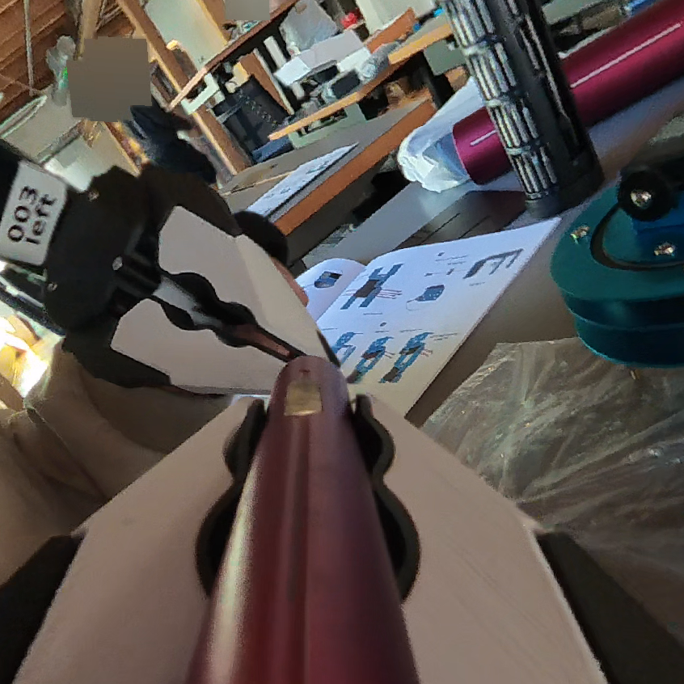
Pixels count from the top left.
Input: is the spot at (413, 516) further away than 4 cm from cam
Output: yes
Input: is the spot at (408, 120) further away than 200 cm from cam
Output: no
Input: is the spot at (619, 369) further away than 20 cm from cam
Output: yes
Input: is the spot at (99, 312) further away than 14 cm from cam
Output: yes
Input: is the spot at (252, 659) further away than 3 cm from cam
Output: yes
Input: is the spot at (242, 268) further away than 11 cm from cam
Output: yes
